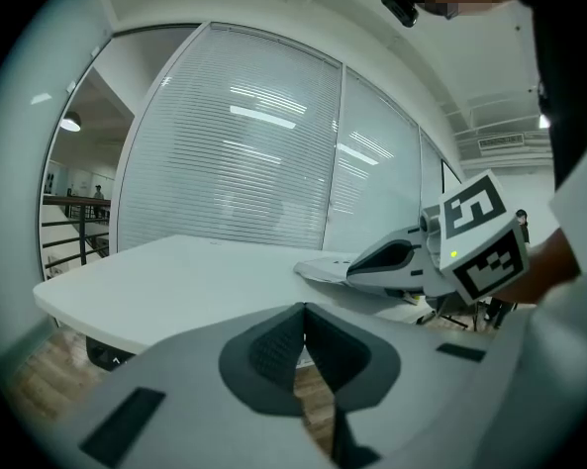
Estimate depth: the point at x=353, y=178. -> The point at x=353, y=178 sits about 85.2 centimeters away.
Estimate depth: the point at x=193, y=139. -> The point at x=193, y=139 sits about 54.5 centimeters away.
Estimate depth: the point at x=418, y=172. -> The point at x=418, y=172 sits about 111.4 centimeters away.
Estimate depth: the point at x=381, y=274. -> The point at x=381, y=274 sits about 15.8 centimeters away.
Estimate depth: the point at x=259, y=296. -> The point at x=259, y=296 sits about 21.9 centimeters away.
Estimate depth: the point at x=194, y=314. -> The point at x=194, y=314 sits about 15.2 centimeters away.
